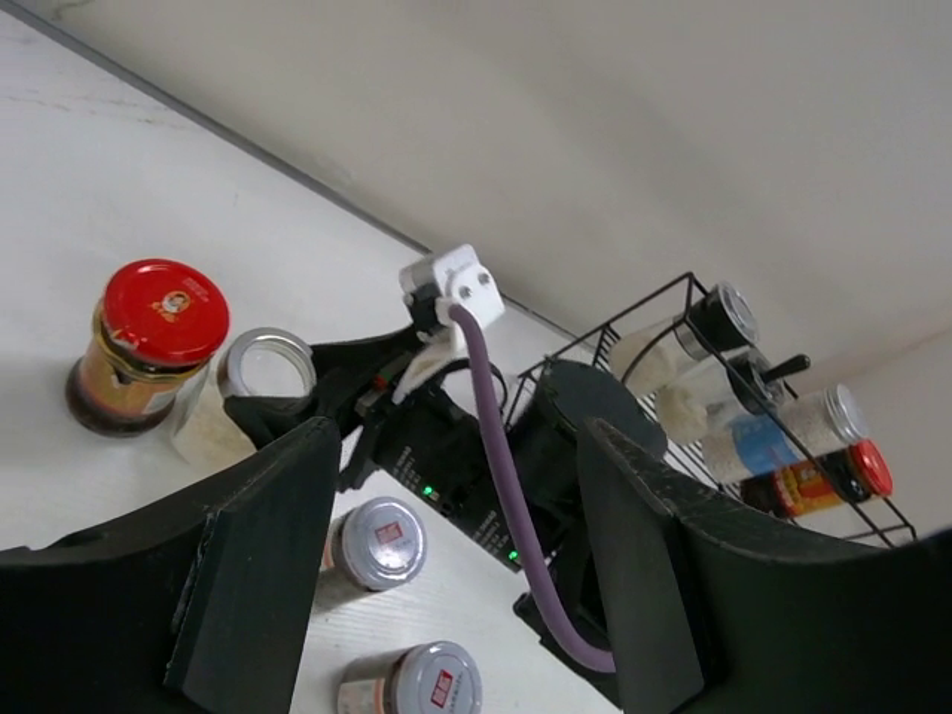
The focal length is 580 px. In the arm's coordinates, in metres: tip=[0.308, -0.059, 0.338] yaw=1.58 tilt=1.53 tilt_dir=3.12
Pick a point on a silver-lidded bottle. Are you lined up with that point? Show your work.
Silver-lidded bottle: at (375, 549)
Going straight down, the gripper lands at: (136, 636)
Gap right in the image ≈ 0.106 m
Gap up in the image ≈ 0.052 m
Image right, in the arm's axes = (cos(yaw), sin(yaw)) = (cos(1.58), sin(1.58)) = (-0.009, 1.000)
Image up, in the arm's axes = (-sin(yaw), cos(yaw)) = (-1.000, -0.009)
Move = gap right * image right + gap up * image up = 0.106 * (-0.009, 1.000) + 0.052 * (-1.000, -0.009) = (-0.053, 0.106) m
Goal = tip + move = (0.308, -0.059) + (-0.053, 0.106) = (0.255, 0.047) m
Length of the move = sqrt((-0.053)^2 + 0.106^2) = 0.119 m
Lined up (within 0.02 m)? 0.119 >= 0.02, so no
